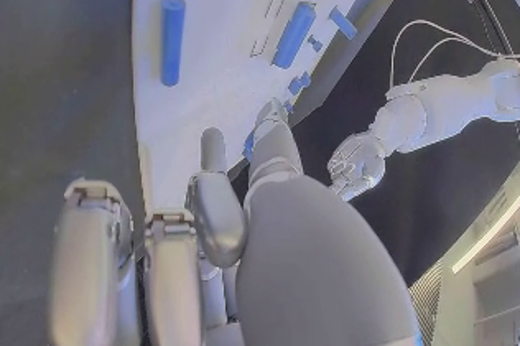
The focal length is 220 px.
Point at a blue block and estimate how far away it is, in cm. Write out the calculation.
Position in the image: (295, 33)
Endpoints: (278, 67), (310, 4)
Span in pixels = √((310 − 278)² + (67 − 4)²) = 71 px
Real span ≈ 6.4 cm
Depth = focal length × real span / span in pixels = 220 × 6.4 / 71 = 19.8 cm
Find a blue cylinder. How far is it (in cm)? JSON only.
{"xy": [171, 40], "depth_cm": 11.5}
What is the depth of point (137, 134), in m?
0.170
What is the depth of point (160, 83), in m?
0.150
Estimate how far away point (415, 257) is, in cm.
107.7
